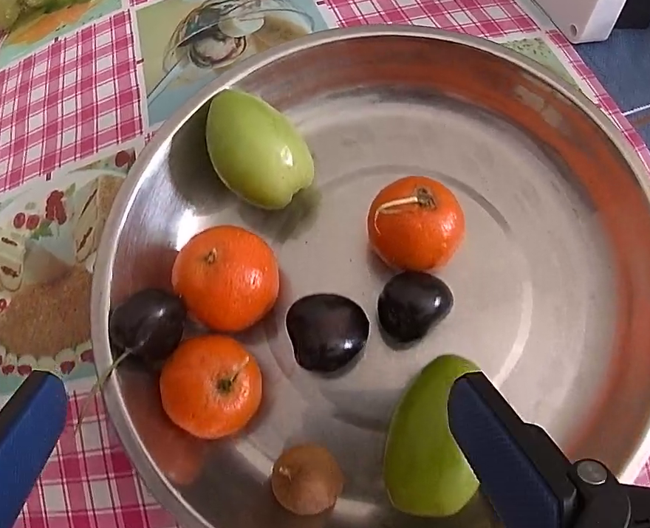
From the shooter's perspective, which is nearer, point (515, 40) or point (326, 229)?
point (326, 229)

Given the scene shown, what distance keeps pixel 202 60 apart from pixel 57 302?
155mm

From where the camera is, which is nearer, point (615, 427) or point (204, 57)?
point (615, 427)

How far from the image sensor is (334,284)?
0.598 ft

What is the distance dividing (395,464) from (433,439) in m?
0.015

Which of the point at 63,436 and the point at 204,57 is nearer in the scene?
the point at 63,436

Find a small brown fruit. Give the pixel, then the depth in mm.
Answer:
(306, 479), 136 mm

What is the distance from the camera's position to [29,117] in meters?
0.232

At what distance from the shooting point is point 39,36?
259 millimetres

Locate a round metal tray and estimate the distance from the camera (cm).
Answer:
(589, 196), 17.6 cm

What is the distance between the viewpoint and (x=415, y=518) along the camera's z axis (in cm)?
14.4

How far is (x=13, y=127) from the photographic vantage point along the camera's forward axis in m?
0.230

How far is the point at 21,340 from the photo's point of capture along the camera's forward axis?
0.181 metres

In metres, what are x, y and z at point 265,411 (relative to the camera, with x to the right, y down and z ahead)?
(-0.021, 0.056, 0.165)

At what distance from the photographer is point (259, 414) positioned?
164 mm

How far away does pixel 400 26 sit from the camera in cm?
18.8

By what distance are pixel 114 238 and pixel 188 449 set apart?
0.278ft

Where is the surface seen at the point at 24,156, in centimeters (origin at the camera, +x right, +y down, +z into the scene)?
(-17.7, -6.4, 22.1)

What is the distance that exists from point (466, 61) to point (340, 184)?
0.084m
